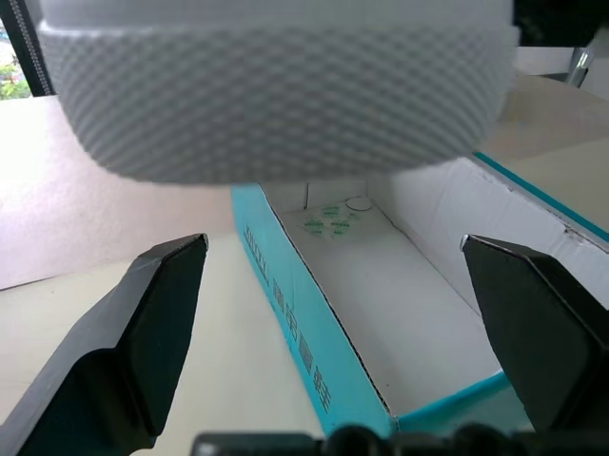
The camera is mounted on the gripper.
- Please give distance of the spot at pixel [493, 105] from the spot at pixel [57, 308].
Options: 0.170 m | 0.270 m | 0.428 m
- 0.270 m
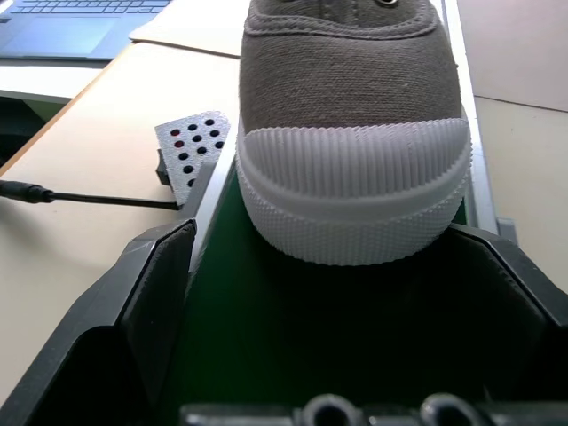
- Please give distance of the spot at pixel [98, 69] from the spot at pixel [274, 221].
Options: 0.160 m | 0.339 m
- 0.339 m
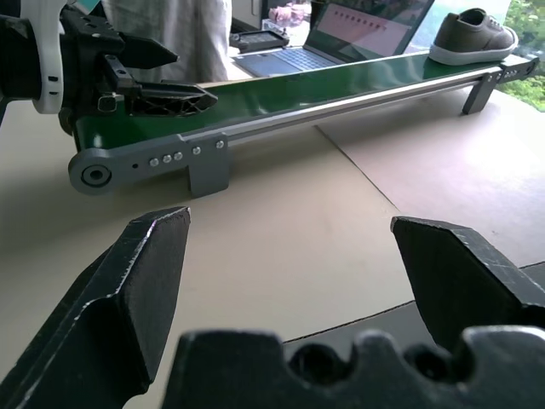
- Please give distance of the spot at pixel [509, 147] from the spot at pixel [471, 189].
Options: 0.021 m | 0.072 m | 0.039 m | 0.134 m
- 0.134 m
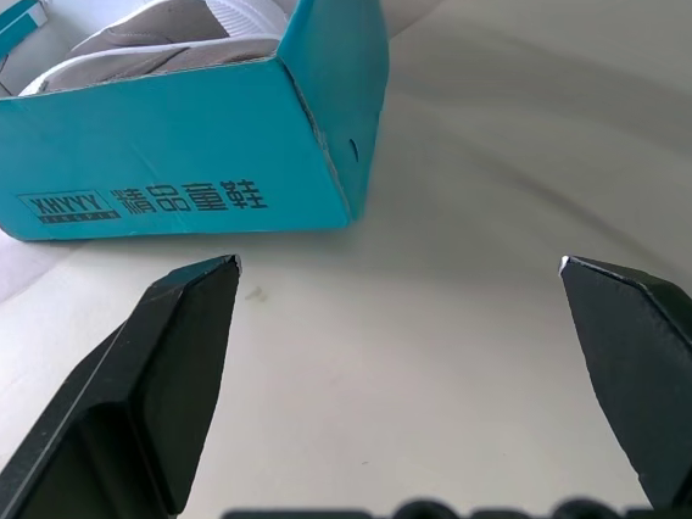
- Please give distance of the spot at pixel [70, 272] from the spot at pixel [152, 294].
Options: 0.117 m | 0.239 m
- 0.239 m
